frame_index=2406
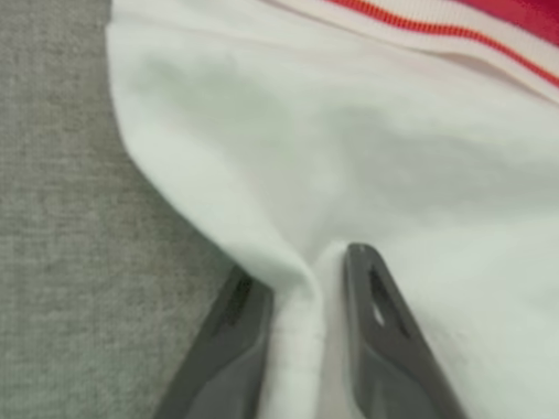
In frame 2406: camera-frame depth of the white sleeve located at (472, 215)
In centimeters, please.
10.6
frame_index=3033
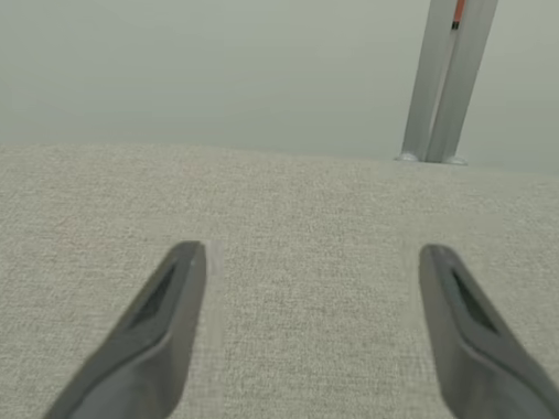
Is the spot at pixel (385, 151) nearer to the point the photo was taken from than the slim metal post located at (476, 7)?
no
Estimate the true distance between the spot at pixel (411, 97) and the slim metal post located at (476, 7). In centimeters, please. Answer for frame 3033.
13.1
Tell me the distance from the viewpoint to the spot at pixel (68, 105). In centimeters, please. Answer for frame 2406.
9.9
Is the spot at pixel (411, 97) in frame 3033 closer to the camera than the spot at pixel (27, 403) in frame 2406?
no
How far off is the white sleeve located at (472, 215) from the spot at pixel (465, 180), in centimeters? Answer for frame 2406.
0.8
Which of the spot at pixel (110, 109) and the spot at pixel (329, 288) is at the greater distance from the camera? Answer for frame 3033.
spot at pixel (110, 109)
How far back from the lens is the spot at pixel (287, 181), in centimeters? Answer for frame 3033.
37.4
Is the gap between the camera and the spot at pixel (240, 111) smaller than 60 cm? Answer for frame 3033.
no
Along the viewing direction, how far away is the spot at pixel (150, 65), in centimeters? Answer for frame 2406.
9.5
